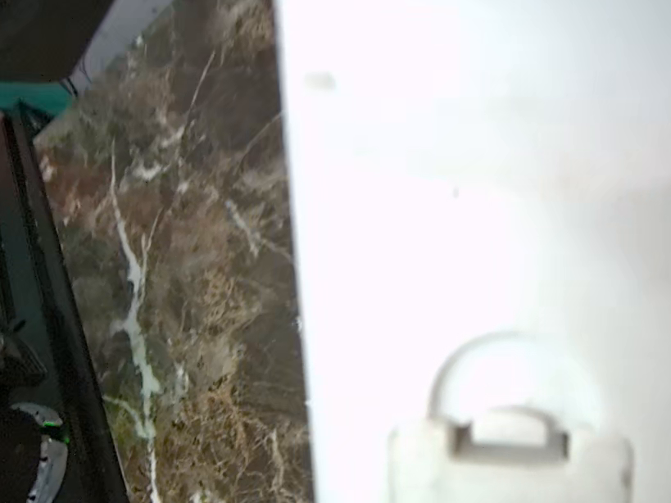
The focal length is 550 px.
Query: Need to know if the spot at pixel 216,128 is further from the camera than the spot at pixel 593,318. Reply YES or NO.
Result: YES.
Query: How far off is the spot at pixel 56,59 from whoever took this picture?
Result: 13.4 cm.
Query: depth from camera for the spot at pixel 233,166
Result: 35.7 cm.
